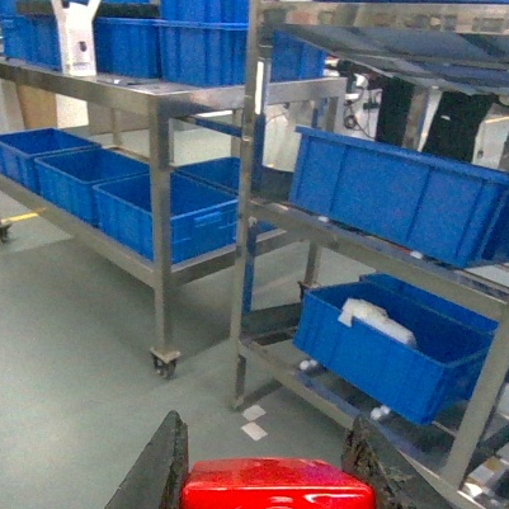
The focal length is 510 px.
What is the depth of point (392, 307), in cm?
150.6
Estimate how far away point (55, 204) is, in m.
2.004
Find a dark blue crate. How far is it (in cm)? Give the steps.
Position in the image: (465, 215)
Endpoints: (404, 245), (424, 154)
Size in the image = √((424 − 404)² + (245 − 154)²) = 93 px
Actual size ≈ 17.5 cm
Depth = focal length × actual size / size in the image = 510 × 17.5 / 93 = 96.0 cm
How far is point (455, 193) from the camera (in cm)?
91.7
